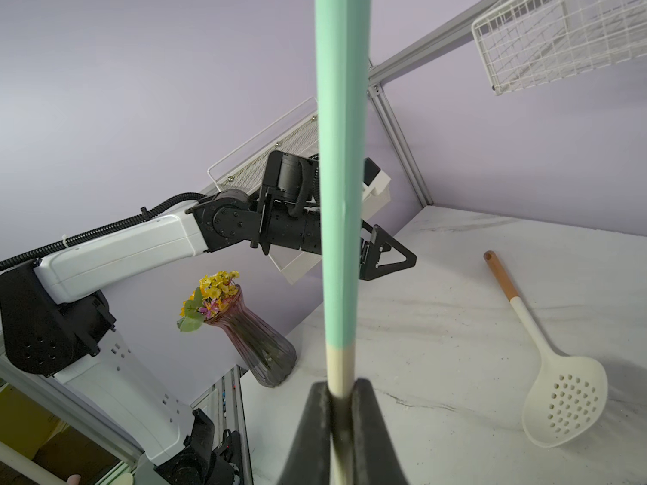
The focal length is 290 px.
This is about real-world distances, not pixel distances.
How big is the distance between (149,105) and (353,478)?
2.497 ft

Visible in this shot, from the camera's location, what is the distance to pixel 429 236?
75.4 centimetres

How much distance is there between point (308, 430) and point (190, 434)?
0.508 metres

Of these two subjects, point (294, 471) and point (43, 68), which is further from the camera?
point (43, 68)

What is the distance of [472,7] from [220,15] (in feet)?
1.728

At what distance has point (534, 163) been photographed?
1.745 feet

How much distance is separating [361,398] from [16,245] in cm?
82.5

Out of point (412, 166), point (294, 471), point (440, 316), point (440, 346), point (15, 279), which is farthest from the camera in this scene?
point (412, 166)

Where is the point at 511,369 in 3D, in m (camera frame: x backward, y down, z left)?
(-0.401, 0.168, -0.268)

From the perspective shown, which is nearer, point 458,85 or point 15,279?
point 15,279

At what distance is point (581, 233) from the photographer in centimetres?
49.2

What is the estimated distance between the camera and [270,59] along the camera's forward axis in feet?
2.281

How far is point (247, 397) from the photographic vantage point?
0.699 metres

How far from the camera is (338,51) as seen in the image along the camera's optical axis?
4.6cm

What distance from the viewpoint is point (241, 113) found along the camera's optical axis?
2.298ft

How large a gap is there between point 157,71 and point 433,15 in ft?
1.890

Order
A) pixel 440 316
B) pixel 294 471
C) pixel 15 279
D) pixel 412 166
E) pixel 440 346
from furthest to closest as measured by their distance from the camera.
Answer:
pixel 412 166
pixel 440 316
pixel 440 346
pixel 15 279
pixel 294 471

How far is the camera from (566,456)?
0.305 m

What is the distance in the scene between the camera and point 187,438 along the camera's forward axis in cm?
46.9

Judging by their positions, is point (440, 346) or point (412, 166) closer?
point (440, 346)

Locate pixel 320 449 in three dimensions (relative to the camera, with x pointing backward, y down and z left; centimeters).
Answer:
(-6.8, 4.4, 0.0)

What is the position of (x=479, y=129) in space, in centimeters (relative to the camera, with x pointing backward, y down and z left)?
(-59.4, -22.6, -33.5)

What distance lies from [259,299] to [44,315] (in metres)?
0.476
